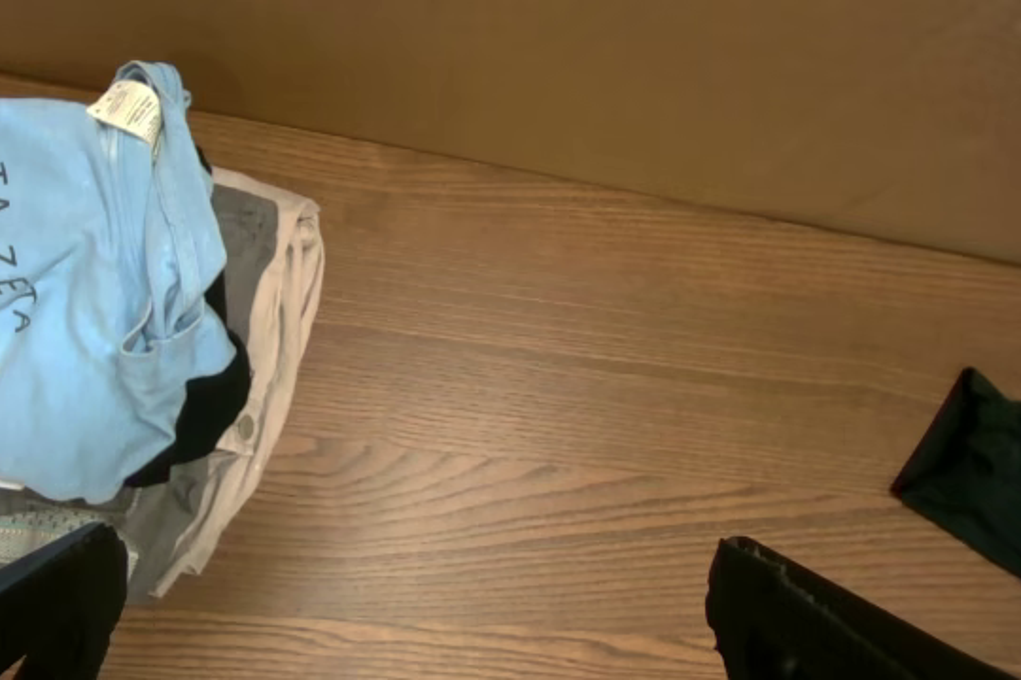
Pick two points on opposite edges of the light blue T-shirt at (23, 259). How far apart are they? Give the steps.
Real size ≈ 18.9 cm
Edge pixels: (23, 99), (23, 482)
Size in pixels = 482 − 99 = 383 px
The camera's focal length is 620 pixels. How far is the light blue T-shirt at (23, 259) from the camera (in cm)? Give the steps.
Distance = focal length × real size / size in pixels = 620 × 18.9 / 383 = 30.6 cm
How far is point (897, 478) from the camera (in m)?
0.541
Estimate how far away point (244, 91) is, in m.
0.472
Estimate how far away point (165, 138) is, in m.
0.309
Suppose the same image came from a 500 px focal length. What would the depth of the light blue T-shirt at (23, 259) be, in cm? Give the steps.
Distance = focal length × real size / size in pixels = 500 × 18.9 / 383 = 24.7 cm
